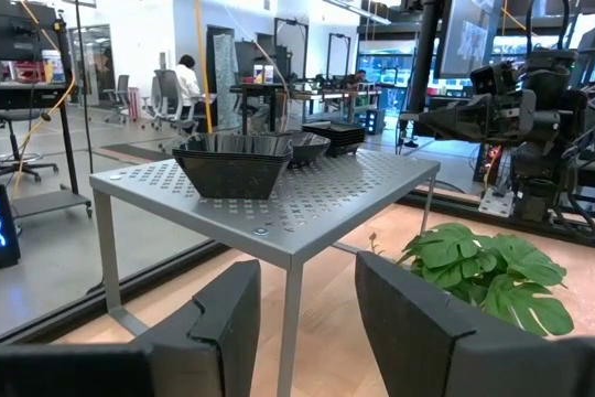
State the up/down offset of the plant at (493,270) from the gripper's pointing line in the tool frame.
8.1 centimetres down
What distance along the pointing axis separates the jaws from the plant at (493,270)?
13.2 centimetres
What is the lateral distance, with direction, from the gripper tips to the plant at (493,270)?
15.2 centimetres to the right
